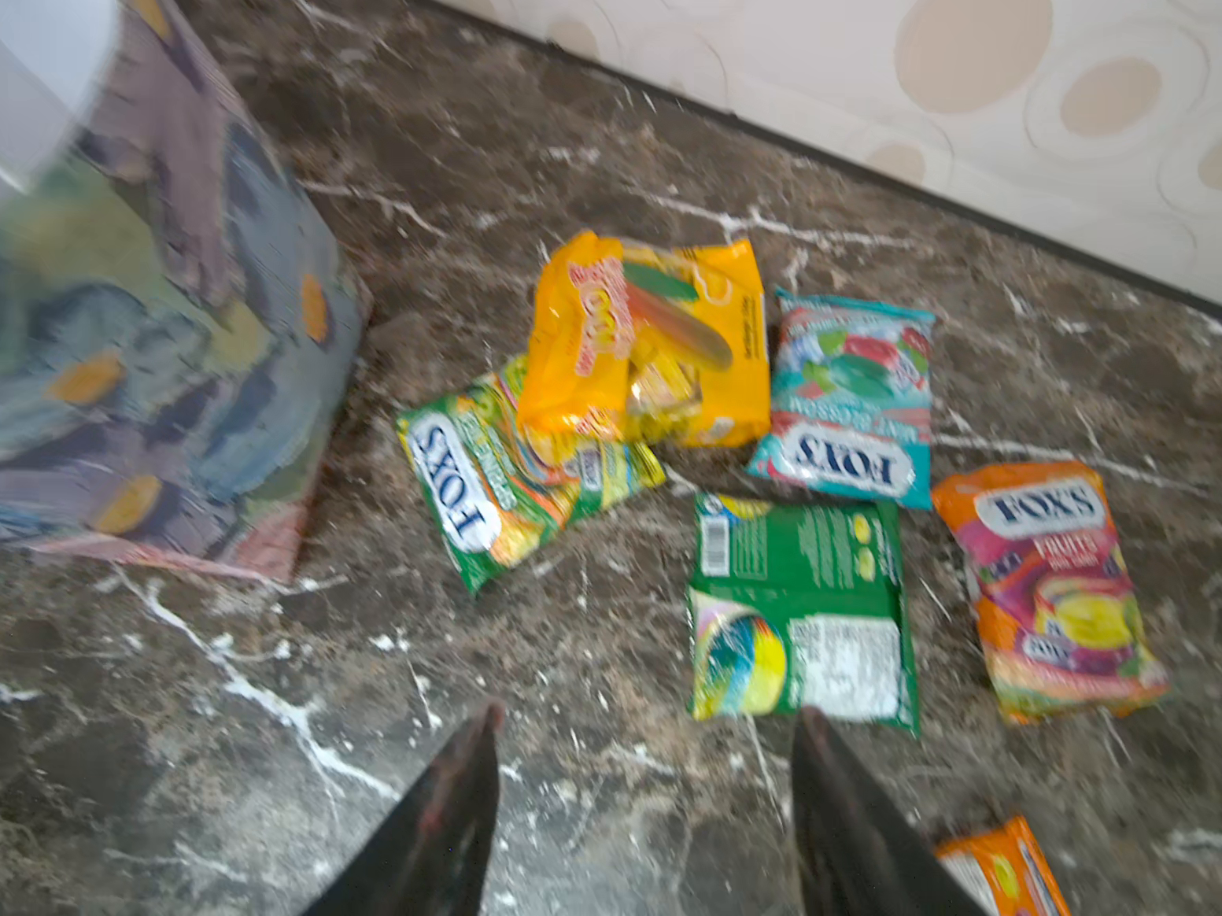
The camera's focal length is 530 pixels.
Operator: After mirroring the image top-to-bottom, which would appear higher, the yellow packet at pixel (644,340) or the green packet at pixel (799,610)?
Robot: the green packet
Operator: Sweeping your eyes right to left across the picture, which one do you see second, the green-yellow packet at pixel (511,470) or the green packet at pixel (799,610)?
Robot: the green-yellow packet
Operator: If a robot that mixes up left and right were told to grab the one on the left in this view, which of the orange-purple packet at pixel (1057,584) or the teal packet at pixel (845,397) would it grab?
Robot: the orange-purple packet
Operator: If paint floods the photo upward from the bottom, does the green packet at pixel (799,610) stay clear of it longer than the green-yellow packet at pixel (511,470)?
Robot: no
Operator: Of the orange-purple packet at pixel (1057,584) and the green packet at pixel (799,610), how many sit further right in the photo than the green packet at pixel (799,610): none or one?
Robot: one
